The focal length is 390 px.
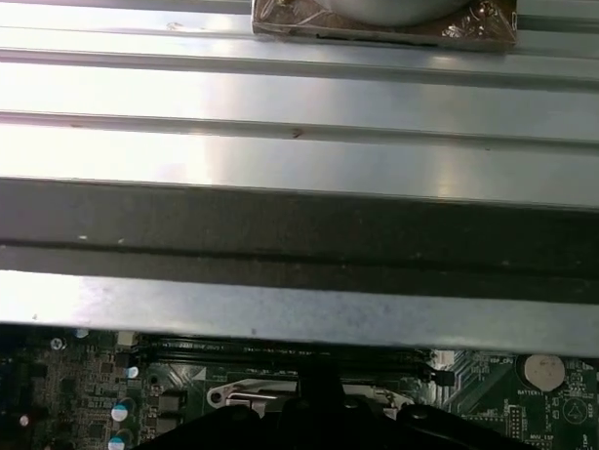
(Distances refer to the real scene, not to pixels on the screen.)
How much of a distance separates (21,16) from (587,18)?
0.357 m

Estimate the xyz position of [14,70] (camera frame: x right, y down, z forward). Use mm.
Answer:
(-175, -94, 234)

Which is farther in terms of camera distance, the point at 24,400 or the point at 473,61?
the point at 473,61

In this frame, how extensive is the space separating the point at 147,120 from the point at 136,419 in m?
0.167

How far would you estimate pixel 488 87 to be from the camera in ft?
0.786

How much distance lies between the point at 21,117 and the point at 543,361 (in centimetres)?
32.1

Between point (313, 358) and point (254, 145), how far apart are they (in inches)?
5.01

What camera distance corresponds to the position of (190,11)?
0.792 ft

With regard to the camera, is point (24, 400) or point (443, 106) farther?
point (443, 106)

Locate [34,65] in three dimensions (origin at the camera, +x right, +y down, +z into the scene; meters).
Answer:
(-0.163, -0.098, 0.235)

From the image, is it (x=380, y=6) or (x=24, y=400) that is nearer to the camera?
(x=24, y=400)

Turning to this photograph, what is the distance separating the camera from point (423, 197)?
230mm

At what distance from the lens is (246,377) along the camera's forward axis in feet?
0.624

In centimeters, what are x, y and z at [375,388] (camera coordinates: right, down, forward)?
(3.7, 8.1, 19.0)

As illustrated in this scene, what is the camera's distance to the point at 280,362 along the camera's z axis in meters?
0.191

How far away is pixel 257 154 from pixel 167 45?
0.291ft

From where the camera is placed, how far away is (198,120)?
9.28 inches

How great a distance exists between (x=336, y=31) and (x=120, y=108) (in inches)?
5.45

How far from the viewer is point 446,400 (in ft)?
0.626

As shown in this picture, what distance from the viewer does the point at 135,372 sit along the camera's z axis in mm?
183

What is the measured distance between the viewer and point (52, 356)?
19.0cm
